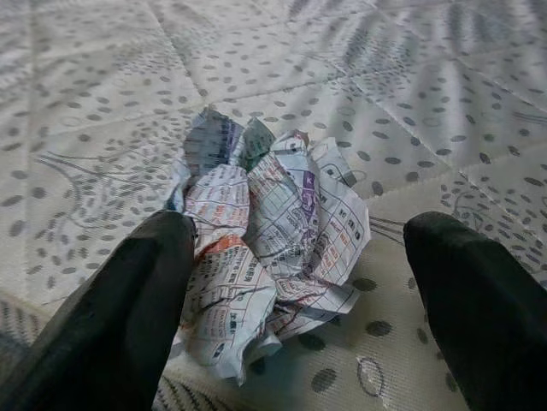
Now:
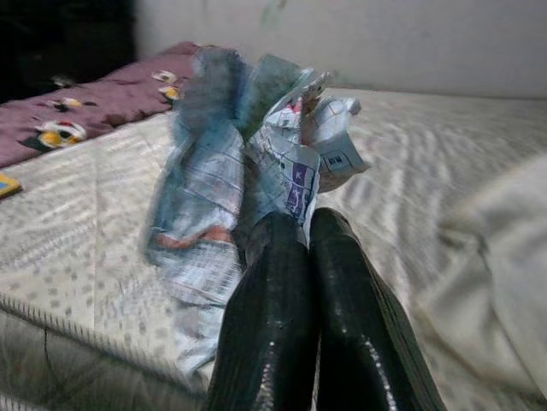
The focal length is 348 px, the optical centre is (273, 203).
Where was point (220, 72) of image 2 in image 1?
moved
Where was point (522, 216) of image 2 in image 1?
out of view
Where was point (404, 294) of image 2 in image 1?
out of view
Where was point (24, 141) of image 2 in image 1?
out of view
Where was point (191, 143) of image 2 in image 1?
moved
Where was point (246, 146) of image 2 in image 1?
moved
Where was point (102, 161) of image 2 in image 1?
out of view
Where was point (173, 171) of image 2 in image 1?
moved
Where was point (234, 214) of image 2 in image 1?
moved
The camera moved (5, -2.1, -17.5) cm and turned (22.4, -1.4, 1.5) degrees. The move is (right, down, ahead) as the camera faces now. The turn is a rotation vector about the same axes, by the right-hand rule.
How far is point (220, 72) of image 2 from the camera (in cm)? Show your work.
Match in image 1: it moved, so can't triangulate
Depth by eye ≈ 12.4 cm
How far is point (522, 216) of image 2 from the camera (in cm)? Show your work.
Match in image 1: out of view, so can't triangulate
Depth by eye ≈ 23.3 cm
